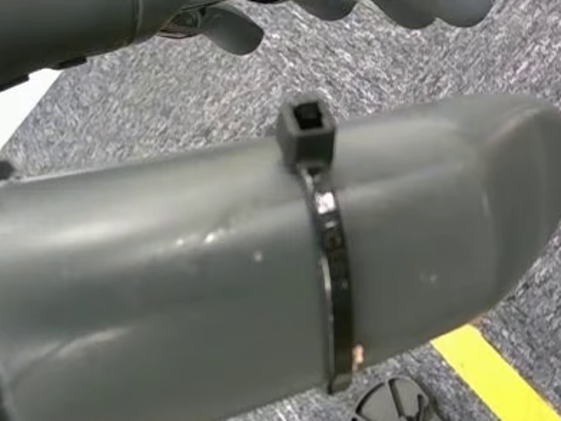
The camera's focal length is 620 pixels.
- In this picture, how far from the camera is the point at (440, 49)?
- 704 millimetres
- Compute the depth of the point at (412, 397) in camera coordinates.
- 617 millimetres
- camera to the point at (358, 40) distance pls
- 769 millimetres
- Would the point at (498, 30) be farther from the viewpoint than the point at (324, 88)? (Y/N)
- N
